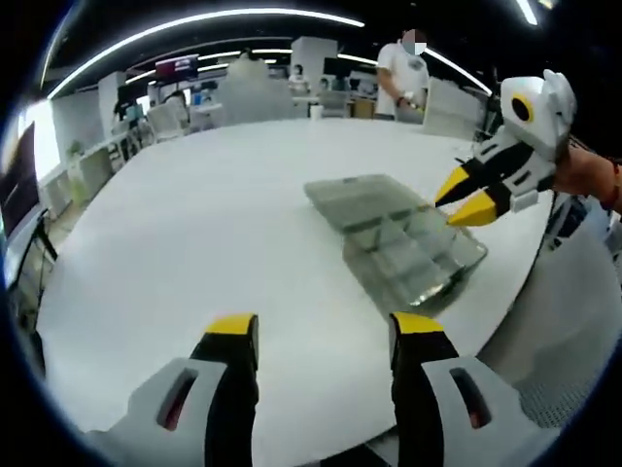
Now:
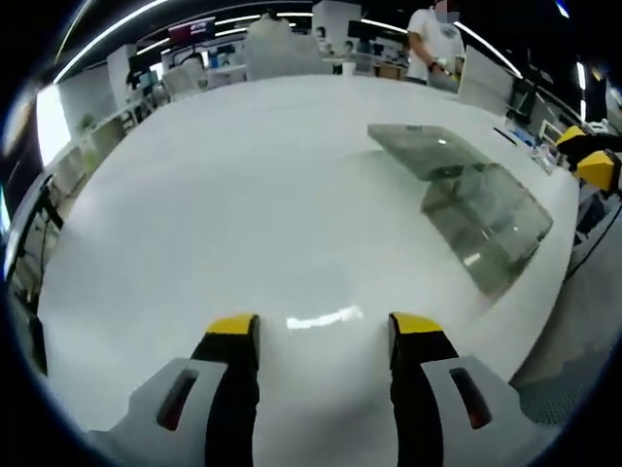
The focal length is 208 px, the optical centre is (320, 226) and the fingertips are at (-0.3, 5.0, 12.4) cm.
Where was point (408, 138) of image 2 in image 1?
[340, 191]
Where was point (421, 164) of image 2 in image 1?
[347, 215]
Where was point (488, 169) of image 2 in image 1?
[424, 211]
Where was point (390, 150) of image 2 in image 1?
[318, 208]
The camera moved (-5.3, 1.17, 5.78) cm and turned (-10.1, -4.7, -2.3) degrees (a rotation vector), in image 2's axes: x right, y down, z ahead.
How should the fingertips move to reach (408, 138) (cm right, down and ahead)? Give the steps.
In image 1: (340, 191)
Lens distortion: too large to triangulate
Depth: about 25.1 cm
Right of the camera: about 12.3 cm
Down from the camera: about -12.2 cm
From the fingertips = (right, down, depth) - fingertips = (12.3, -12.2, 25.1) - (-0.3, 5.0, 12.4) = (12.6, -17.2, 12.7) cm
Is that point where the fingertips would close? no
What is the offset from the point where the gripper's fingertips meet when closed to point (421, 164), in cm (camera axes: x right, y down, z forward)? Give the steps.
In image 1: (347, 215)
Lens distortion: too large to triangulate
Depth: about 18.5 cm
Right of the camera: about 10.2 cm
Down from the camera: about -6.2 cm
From the fingertips = (right, down, depth) - fingertips = (10.2, -6.2, 18.5) - (-0.3, 5.0, 12.4) = (10.5, -11.2, 6.1) cm
Is that point where the fingertips would close? no
